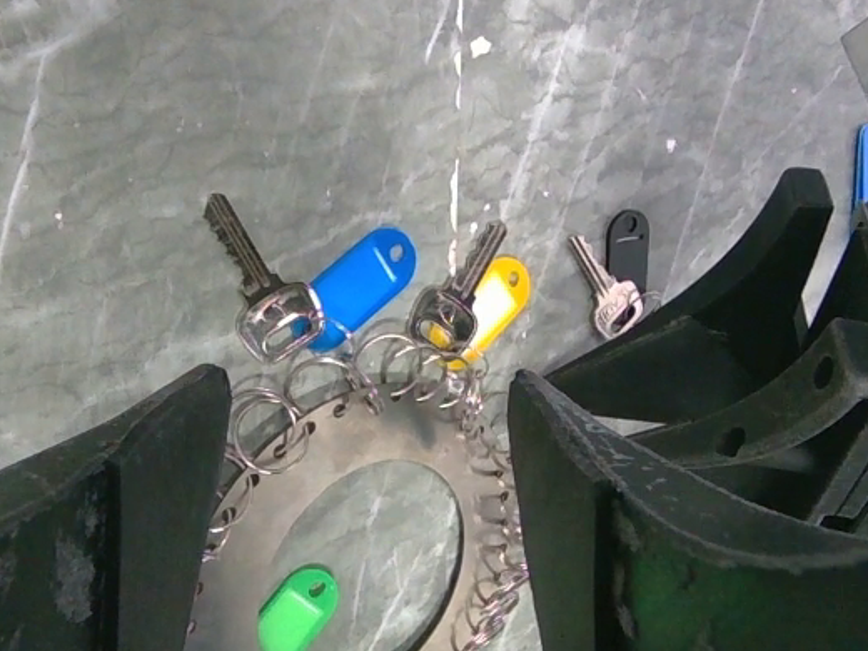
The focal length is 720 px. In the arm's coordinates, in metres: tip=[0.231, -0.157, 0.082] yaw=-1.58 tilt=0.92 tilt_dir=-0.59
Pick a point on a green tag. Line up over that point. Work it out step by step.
Green tag: at (301, 606)
Where the gripper would land: (228, 320)
Gap right in the picture ≈ 0.023 m
Gap up in the picture ≈ -0.099 m
Picture right, in the arm's axes = (cos(yaw), sin(yaw)) = (cos(-1.58), sin(-1.58)) = (-0.009, -1.000)
Picture up, in the arm's axes = (-sin(yaw), cos(yaw)) = (1.000, -0.009)
Move = gap right × picture right + gap up × picture up = 0.023 × (-0.009, -1.000) + (-0.099) × (1.000, -0.009) = (-0.099, -0.022) m
Goal = tip + move = (0.231, -0.157) + (-0.099, -0.022) = (0.132, -0.179) m
Distance to move = √((-0.099)² + (-0.022)²) = 0.101 m
Lined up before the move (within 0.02 m)? 0.101 ≥ 0.02, so no
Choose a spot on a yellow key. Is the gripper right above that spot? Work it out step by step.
Yellow key: at (503, 291)
Where the gripper would land: (228, 320)
Gap right in the picture ≈ 0.103 m
Gap up in the picture ≈ 0.001 m
Picture right, in the arm's axes = (cos(yaw), sin(yaw)) = (cos(-1.58), sin(-1.58)) = (-0.009, -1.000)
Picture up, in the arm's axes = (-sin(yaw), cos(yaw)) = (1.000, -0.009)
Move = gap right × picture right + gap up × picture up = 0.103 × (-0.009, -1.000) + 0.001 × (1.000, -0.009) = (0.000, -0.103) m
Goal = tip + move = (0.231, -0.157) + (0.000, -0.103) = (0.231, -0.260) m
Distance to move = √(0.000² + (-0.103)²) = 0.103 m
Lined up (within 0.02 m)? 0.103 ≥ 0.02, so no
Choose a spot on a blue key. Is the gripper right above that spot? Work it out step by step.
Blue key: at (359, 282)
Where the gripper would land: (228, 320)
Gap right in the picture ≈ 0.042 m
Gap up in the picture ≈ 0.008 m
Picture right, in the arm's axes = (cos(yaw), sin(yaw)) = (cos(-1.58), sin(-1.58)) = (-0.009, -1.000)
Picture up, in the arm's axes = (-sin(yaw), cos(yaw)) = (1.000, -0.009)
Move = gap right × picture right + gap up × picture up = 0.042 × (-0.009, -1.000) + 0.008 × (1.000, -0.009) = (0.008, -0.042) m
Goal = tip + move = (0.231, -0.157) + (0.008, -0.042) = (0.239, -0.199) m
Distance to move = √(0.008² + (-0.042)²) = 0.043 m
Lined up (within 0.02 m)? 0.043 ≥ 0.02, so no
